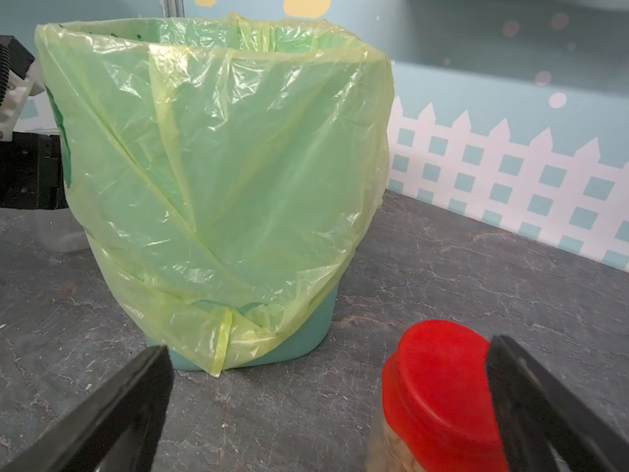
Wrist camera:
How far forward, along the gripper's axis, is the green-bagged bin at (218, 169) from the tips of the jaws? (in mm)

99 mm

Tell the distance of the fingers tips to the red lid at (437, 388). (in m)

0.10 m

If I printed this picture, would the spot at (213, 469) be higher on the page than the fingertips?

no

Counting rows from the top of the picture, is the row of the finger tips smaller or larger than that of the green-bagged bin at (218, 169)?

larger

